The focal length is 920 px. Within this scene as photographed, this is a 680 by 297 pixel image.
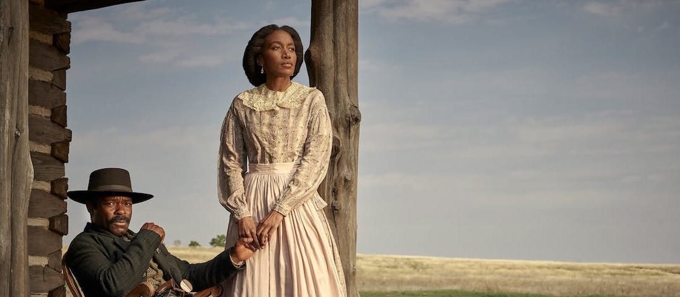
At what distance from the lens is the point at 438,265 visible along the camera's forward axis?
20.4m

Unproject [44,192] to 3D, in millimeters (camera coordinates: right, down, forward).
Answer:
(-2140, 321, 6691)

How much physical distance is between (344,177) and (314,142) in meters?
0.71

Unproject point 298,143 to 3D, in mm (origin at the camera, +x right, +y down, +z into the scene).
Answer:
(-207, -26, 4613)

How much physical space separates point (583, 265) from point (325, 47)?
16.4 metres

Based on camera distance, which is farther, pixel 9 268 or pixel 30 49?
pixel 30 49

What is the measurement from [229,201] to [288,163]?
1.13 ft

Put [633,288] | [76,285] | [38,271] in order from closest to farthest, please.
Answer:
1. [76,285]
2. [38,271]
3. [633,288]

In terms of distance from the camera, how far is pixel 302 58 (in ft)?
15.9

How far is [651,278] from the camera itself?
56.1ft

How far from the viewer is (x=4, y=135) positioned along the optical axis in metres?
4.44

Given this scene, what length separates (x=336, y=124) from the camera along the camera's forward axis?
17.3 ft

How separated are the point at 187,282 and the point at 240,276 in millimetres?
388

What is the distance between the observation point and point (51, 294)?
263 inches

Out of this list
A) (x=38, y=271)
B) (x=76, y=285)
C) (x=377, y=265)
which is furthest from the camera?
(x=377, y=265)

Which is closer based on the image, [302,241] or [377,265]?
[302,241]

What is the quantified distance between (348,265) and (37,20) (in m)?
3.11

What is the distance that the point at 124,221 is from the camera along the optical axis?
4234 mm

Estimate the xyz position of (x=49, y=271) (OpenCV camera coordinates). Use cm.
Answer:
(-210, 89, 667)

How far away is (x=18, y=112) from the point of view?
4523mm

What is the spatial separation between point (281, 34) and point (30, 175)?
4.70ft

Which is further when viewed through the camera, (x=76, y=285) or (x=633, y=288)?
(x=633, y=288)

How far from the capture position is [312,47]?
5.41m
